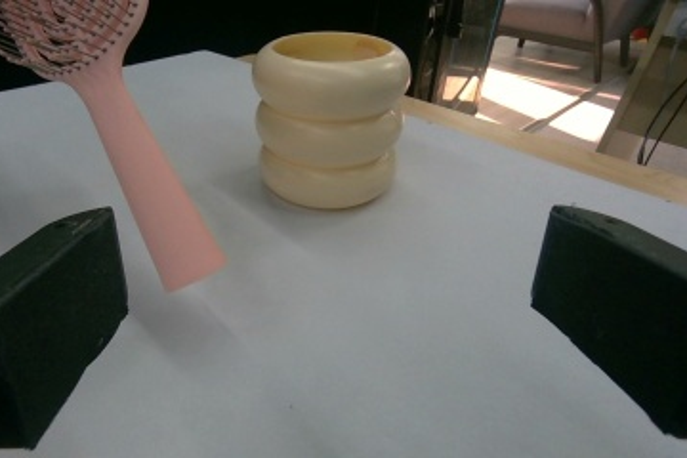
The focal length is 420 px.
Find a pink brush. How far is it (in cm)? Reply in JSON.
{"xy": [65, 37], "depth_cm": 17.6}
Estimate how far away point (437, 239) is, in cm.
26.6
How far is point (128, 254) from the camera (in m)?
0.253
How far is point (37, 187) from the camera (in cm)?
31.7
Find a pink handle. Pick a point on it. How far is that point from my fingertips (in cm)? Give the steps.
Where the fingertips would meet: pixel (331, 252), depth ≈ 11.2 cm
Pink handle: pixel (182, 247), depth ≈ 18.0 cm
Ahead = object depth - fingertip depth = 18.0 - 11.2 = 6.8 cm
Right of the fingertips ≈ -5.9 cm
Down from the fingertips ≈ 0.2 cm
Distance = √(ahead² + right² + down²) = √(6.8² + (-5.9)² + 0.2²) = 9.0 cm
